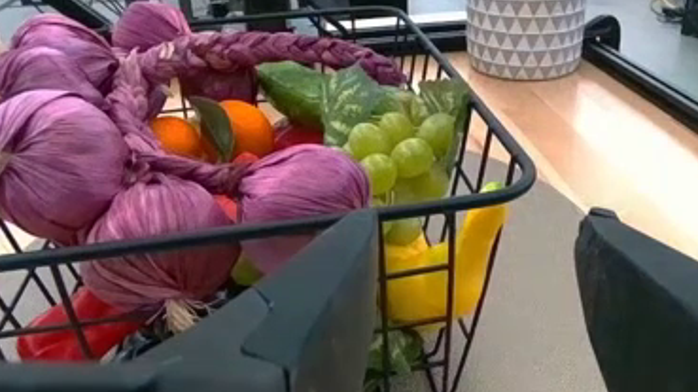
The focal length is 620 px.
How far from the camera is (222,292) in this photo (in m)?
0.26

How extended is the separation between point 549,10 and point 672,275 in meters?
0.60

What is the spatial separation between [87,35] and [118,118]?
0.09 m

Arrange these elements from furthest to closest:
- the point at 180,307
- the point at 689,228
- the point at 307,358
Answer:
the point at 689,228 → the point at 180,307 → the point at 307,358

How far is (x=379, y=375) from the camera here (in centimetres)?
28.1

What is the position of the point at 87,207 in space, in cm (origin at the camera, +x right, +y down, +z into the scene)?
(-9.1, 0.3, 23.0)

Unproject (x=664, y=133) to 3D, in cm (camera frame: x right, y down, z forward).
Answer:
(28.8, -5.6, 52.3)

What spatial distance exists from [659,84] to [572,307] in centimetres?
35.9

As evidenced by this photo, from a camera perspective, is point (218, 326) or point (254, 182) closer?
point (218, 326)

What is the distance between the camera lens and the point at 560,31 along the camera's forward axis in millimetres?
632

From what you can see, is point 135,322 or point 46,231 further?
point 135,322

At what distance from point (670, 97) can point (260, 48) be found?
42.4cm

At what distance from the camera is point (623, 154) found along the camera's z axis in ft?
1.62

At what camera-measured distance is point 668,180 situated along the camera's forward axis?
17.78 inches

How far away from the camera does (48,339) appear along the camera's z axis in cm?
27.7

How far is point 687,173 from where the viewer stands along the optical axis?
0.46 m

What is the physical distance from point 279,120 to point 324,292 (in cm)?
29.0

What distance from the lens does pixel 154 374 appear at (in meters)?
0.04

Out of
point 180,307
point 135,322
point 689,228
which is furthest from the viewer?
point 689,228

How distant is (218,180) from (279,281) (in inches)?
6.45

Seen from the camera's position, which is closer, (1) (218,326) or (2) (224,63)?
(1) (218,326)

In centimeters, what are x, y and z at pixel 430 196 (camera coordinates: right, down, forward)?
(3.6, 0.0, 26.3)

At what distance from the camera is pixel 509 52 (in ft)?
2.12
